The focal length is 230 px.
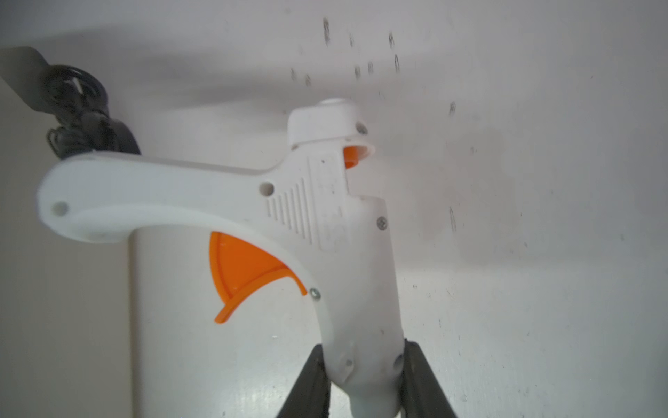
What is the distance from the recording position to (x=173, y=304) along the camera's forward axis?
0.575 ft

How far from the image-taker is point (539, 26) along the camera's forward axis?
172 mm

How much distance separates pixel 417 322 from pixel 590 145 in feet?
0.541

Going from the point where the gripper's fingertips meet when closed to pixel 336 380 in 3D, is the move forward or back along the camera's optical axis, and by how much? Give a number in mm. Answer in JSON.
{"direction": "back", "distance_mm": 22}

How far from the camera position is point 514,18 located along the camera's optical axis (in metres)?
0.174

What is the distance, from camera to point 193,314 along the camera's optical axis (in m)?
0.174

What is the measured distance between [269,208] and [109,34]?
10.05 inches

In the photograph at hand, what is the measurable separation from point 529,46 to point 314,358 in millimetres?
237

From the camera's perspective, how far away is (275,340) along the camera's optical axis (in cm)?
16.7

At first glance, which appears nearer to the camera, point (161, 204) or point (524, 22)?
point (161, 204)

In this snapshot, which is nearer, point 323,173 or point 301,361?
point 323,173

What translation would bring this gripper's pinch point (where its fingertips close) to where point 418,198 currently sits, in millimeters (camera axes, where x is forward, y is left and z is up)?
(75, -53, 60)

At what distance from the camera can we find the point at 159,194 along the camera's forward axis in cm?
7.3

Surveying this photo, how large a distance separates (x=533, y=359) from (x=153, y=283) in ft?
0.892

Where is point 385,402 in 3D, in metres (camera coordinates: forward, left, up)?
(0.073, -0.015, -0.056)

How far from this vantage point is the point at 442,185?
169 mm

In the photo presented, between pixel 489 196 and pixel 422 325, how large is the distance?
96mm

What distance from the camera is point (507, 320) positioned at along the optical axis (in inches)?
6.14

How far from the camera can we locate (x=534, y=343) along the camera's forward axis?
153 mm

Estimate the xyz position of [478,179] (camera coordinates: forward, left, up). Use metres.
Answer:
(0.167, -0.100, 0.022)

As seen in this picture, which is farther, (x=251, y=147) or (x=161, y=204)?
(x=251, y=147)

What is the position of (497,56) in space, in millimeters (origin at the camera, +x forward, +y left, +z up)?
(174, -119, 108)

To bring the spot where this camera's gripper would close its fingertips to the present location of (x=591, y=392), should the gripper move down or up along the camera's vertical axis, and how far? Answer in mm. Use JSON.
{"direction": "down", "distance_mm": 55}

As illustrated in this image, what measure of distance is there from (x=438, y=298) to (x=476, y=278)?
0.092 feet

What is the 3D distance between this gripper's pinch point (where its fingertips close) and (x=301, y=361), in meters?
0.089
